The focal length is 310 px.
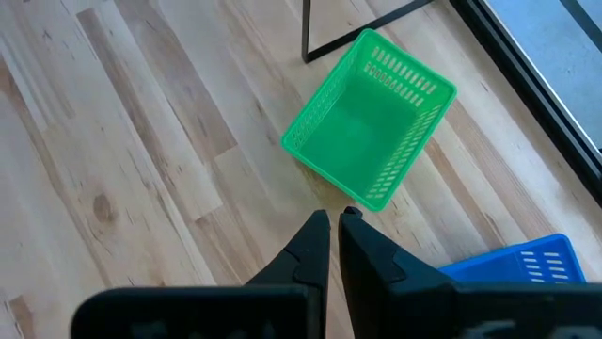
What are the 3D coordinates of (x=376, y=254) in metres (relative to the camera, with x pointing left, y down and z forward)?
(-0.016, 0.020, 0.072)

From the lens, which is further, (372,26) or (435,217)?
(372,26)

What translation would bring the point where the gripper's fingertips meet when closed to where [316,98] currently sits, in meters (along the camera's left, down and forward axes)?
(0.002, -0.087, 0.181)

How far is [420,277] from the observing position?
2.42 inches

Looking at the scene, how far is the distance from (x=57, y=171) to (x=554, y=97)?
0.56 metres

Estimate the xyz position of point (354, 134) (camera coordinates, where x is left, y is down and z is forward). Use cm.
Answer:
(-5.3, -4.1, 34.6)

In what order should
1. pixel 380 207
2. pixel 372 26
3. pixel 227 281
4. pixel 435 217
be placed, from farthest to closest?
pixel 372 26 → pixel 435 217 → pixel 227 281 → pixel 380 207

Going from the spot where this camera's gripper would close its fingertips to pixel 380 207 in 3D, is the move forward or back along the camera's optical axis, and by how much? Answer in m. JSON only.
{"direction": "forward", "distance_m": 0.164}

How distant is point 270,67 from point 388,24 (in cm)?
15.7

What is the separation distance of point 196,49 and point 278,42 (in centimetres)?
9.7

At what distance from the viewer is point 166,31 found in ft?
1.17

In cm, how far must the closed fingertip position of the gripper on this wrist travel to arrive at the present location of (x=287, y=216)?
22.0

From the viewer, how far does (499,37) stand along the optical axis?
0.37 metres

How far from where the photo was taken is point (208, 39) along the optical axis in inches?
14.11

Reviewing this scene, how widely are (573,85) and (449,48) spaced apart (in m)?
1.46

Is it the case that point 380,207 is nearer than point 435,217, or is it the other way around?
point 380,207

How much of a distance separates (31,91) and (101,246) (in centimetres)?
19.0

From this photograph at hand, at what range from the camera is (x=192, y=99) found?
0.34 m

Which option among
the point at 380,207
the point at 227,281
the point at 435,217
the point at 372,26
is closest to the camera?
the point at 380,207

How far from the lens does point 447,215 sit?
0.34 m

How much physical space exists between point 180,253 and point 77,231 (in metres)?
0.11

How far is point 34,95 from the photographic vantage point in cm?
33.1

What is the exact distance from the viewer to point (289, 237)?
0.32 m

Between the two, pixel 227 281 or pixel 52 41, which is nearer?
pixel 227 281

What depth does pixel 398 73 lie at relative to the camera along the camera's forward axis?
33.0cm

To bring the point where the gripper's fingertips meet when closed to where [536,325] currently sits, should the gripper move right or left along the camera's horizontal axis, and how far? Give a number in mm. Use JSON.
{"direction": "right", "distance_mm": 17}

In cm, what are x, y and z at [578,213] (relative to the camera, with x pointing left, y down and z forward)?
(-31.0, 4.9, 34.7)
